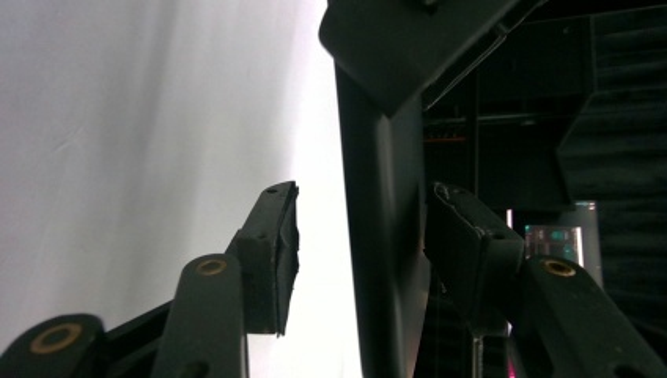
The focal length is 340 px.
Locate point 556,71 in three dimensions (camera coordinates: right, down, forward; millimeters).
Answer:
(923, -482, 1403)

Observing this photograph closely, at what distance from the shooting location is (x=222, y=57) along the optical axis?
178 mm

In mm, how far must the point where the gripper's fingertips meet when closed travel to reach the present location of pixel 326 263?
192

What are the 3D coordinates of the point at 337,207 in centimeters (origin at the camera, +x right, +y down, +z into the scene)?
(0.4, 1.7, 31.6)

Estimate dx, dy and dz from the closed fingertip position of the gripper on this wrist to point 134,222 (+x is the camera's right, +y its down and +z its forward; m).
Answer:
(-0.086, 0.007, 0.020)

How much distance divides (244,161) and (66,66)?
3.72 inches

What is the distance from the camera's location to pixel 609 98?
202.7 cm

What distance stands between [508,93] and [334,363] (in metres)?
1.474

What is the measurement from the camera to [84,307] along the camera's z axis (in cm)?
11.6

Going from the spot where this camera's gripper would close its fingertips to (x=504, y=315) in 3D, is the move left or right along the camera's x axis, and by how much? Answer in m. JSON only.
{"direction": "right", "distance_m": 0.028}

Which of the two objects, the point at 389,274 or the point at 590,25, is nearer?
the point at 389,274

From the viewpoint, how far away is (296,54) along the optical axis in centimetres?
24.8

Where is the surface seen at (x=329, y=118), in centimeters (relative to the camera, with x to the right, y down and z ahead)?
(-0.3, -6.1, 30.1)

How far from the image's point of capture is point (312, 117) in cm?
27.0

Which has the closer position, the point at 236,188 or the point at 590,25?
the point at 236,188

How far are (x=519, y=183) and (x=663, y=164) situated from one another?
39.94 inches

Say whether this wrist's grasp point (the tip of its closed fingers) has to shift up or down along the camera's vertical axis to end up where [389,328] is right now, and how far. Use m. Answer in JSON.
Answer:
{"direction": "down", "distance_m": 0.026}

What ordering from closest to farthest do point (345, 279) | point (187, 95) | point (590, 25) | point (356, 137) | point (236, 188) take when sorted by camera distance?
point (356, 137) < point (187, 95) < point (236, 188) < point (345, 279) < point (590, 25)

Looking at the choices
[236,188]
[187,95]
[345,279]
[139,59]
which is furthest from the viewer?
[345,279]

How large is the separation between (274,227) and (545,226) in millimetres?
1701

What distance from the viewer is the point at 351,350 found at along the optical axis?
0.348 meters

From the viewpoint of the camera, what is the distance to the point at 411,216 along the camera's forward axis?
0.272 ft

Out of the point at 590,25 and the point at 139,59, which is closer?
the point at 139,59

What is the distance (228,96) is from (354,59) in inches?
5.45

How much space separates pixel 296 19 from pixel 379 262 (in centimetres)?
22.3

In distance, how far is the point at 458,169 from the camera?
1788 mm

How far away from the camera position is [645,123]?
6.411 feet
